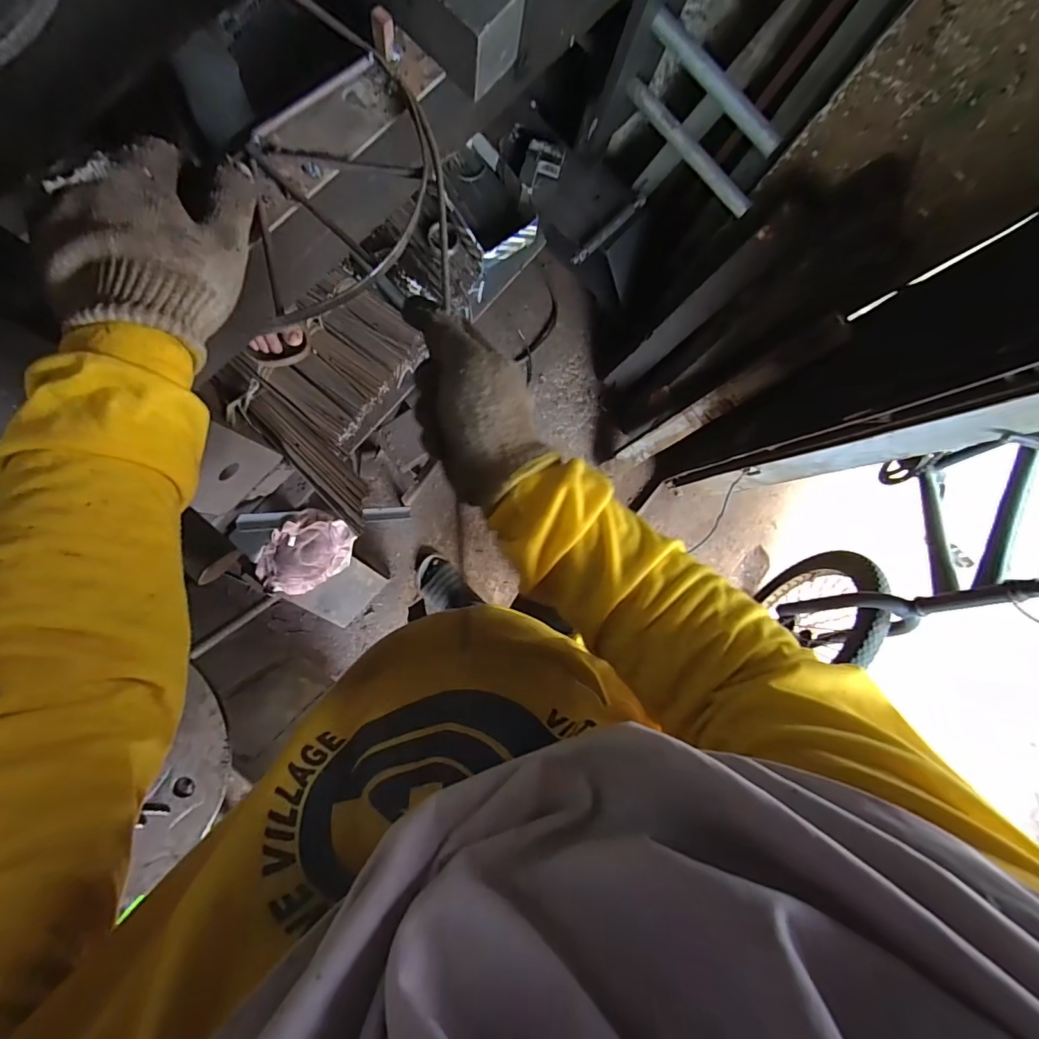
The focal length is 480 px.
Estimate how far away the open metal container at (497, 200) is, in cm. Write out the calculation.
Endpoints: (460, 148), (517, 253)
Real size ≈ 22.2 cm
Apparent size = √((517 − 460)² + (253 − 148)²) = 119 px
Depth = focal length × real size / apparent size = 480 × 22.2 / 119 = 89.5 cm
